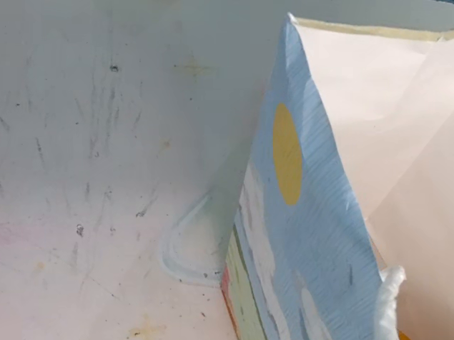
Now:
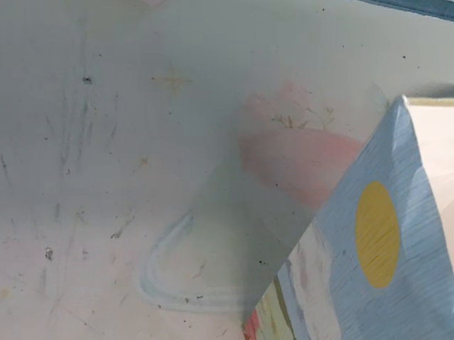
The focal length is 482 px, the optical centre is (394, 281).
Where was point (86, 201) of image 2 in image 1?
[114, 181]
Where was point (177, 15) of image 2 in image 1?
[198, 5]
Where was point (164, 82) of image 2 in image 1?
[185, 69]
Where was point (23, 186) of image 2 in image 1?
[56, 167]
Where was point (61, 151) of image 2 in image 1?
[90, 134]
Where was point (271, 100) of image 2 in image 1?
hidden
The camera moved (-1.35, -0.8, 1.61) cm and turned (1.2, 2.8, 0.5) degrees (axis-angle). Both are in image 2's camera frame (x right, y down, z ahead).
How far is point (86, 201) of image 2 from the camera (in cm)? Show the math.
Match in image 1: (114, 181)
Lens distortion: small, but non-square pixels can throw off triangulation
Estimated depth ≈ 35.0 cm
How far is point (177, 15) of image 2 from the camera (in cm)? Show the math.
Match in image 1: (198, 5)
Lens distortion: small, but non-square pixels can throw off triangulation
Estimated depth ≈ 41.6 cm
